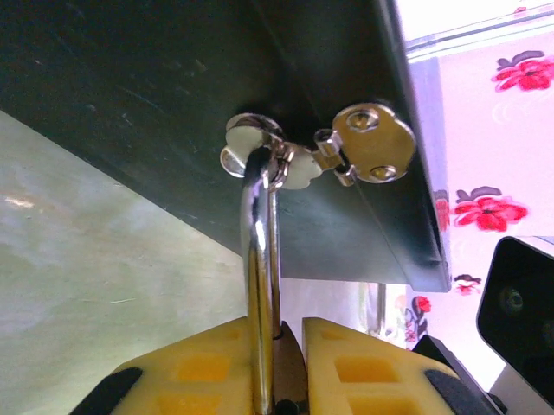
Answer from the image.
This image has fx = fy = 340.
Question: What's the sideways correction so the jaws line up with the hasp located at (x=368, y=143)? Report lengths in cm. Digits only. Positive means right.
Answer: 1.6

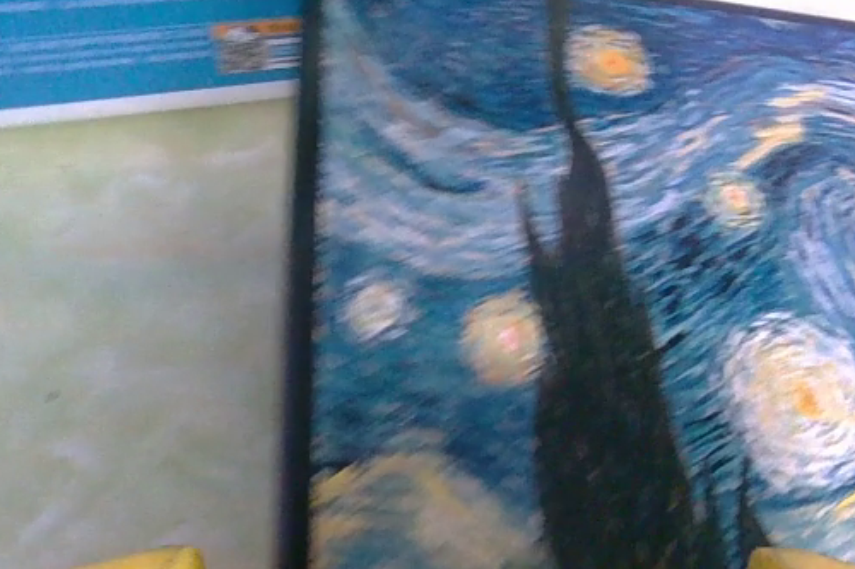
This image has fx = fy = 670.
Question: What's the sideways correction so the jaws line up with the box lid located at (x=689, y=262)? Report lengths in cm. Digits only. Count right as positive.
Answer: 3.9

